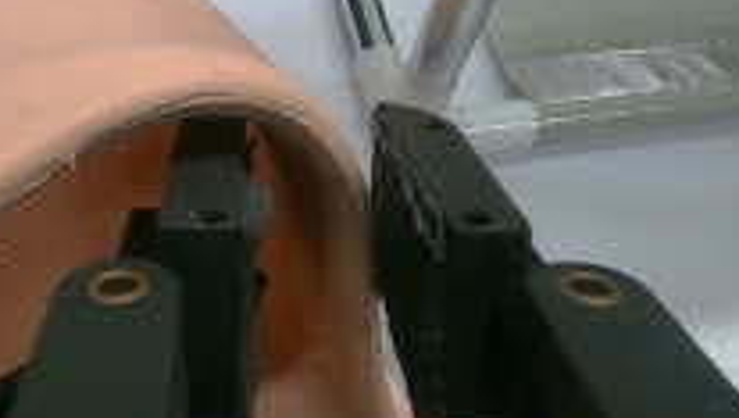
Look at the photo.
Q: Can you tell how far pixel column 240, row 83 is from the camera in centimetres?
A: 9.5
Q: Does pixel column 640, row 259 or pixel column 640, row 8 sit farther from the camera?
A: pixel column 640, row 8
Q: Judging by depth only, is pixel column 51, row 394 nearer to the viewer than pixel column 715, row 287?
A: yes
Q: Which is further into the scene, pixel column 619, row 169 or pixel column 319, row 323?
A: pixel column 619, row 169
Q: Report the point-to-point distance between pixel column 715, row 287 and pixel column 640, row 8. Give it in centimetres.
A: 7.7
